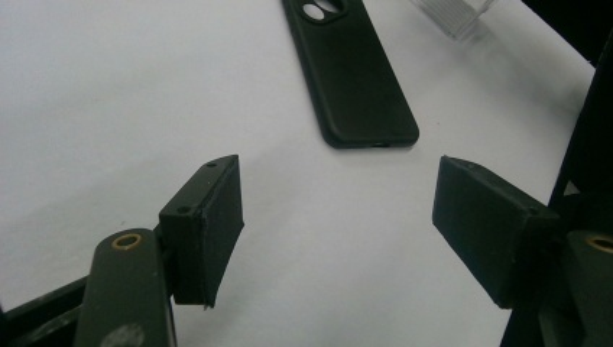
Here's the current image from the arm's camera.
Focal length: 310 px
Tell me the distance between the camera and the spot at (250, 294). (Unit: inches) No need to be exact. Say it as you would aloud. Six inches
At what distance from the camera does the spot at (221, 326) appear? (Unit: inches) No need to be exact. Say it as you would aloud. Five inches
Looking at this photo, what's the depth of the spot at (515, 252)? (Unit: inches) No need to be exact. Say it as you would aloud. Three inches
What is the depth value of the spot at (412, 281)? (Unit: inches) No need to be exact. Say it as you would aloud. Seven inches
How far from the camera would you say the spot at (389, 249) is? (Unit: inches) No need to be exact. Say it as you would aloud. Seven inches
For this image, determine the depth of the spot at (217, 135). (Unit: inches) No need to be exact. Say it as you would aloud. Seven inches
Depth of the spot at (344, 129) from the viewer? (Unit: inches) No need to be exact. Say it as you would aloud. Eight inches
